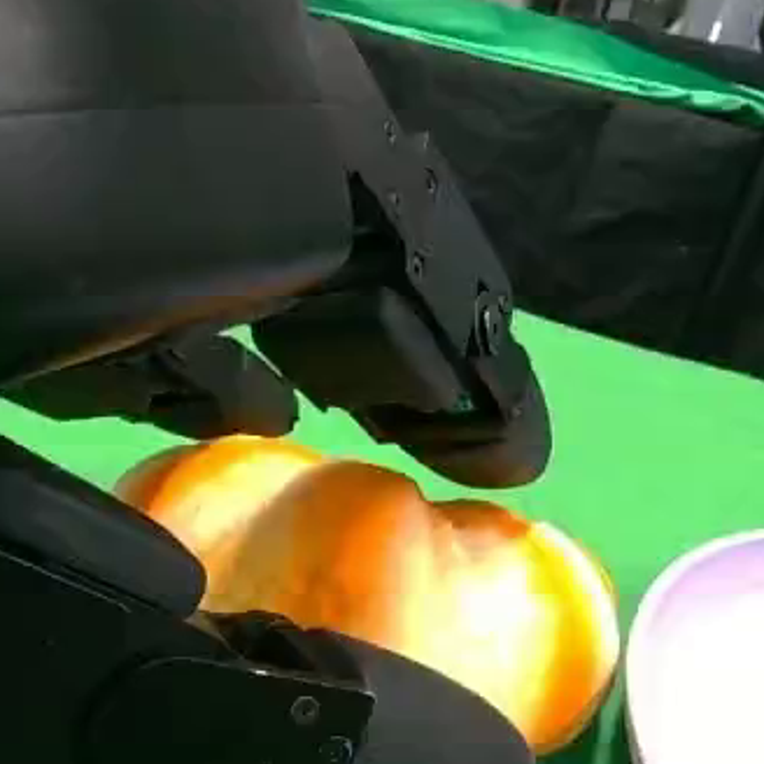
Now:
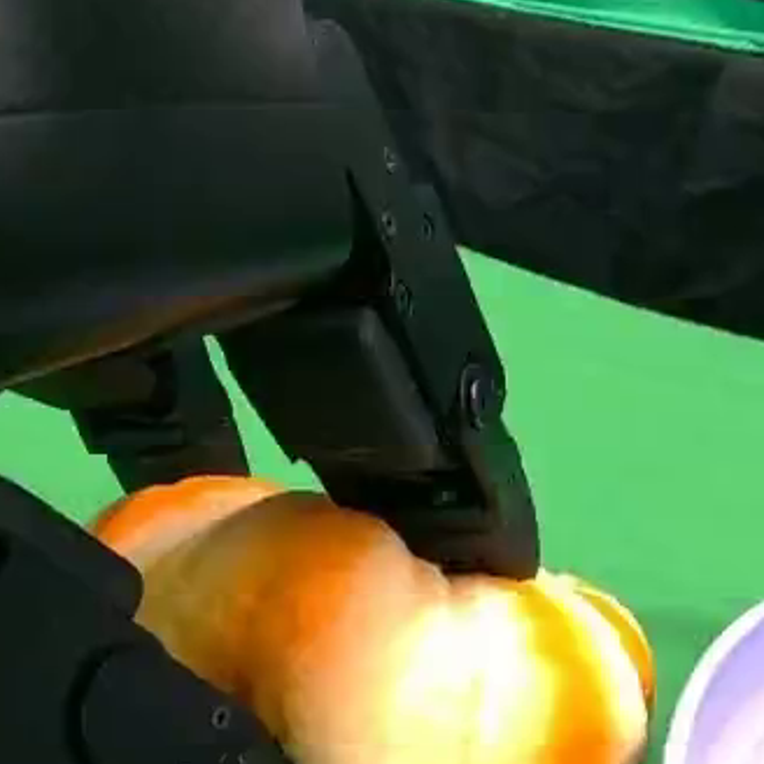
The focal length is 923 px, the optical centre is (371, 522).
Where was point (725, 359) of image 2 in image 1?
[629, 369]
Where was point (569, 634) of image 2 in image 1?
[561, 575]
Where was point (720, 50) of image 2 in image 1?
[610, 91]
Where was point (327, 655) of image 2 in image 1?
[379, 574]
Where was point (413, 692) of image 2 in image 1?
[446, 607]
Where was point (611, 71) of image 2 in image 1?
[511, 105]
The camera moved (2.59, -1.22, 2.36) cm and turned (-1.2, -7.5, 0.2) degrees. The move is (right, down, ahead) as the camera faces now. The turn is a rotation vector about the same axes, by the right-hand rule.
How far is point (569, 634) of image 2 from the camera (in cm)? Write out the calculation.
Match in image 1: (561, 575)
Lens distortion: small
Corrected for the turn = (561, 575) rotated by (1.2, 7.5, -0.2) degrees = (691, 556)
Disparity in x = 691 - 569 = 122 px
Pixels from centre = 691 - 371 = 320 px
Depth = (focal length * move right - pixels from centre * move ahead) / disparity = (923 * 2.59 - 320 * 2.36) / 122 = (2390.57 - 755.2) / 122 = 1635.37 / 122 = 13.4 cm
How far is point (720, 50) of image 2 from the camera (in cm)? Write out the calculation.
Match in image 1: (610, 91)
Lens distortion: too large to triangulate
Depth ~ 65.6 cm
